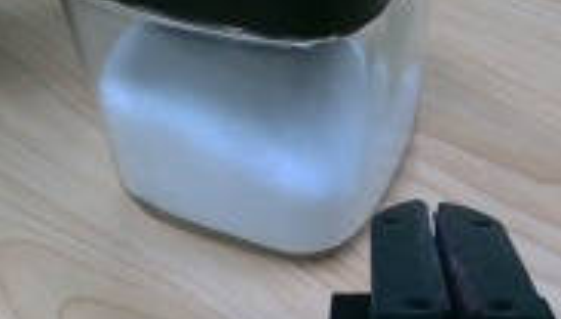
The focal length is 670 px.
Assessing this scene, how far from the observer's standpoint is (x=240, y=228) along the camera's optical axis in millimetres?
168

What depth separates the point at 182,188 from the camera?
0.554 feet

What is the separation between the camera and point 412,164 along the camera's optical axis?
198mm

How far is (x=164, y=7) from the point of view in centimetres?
13.3

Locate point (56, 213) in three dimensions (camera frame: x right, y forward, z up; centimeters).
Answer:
(-6.0, 19.1, -1.5)

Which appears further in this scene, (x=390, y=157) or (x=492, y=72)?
(x=492, y=72)

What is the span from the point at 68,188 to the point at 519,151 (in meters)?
0.133

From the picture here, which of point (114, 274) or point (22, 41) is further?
point (22, 41)

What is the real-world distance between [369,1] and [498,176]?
8.5 centimetres

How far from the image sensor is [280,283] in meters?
0.167

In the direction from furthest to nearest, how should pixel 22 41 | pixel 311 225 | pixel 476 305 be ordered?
pixel 22 41 > pixel 311 225 > pixel 476 305

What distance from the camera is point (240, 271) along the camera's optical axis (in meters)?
0.171

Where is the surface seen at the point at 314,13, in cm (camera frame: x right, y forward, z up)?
(0.7, 12.6, 2.6)

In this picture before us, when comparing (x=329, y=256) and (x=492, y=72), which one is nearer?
(x=329, y=256)

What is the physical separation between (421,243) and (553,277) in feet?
0.291

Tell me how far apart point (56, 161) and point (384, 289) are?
0.150 m

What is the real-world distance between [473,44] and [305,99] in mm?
127

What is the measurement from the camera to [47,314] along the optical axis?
0.542 feet

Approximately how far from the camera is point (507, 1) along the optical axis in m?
0.268

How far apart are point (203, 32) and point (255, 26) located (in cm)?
1.2

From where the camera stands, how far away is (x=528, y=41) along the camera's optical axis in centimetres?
24.6

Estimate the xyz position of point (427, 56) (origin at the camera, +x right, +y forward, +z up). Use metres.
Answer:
(0.053, 0.240, 0.037)

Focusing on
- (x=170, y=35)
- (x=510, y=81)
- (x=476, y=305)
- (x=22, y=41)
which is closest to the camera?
(x=476, y=305)
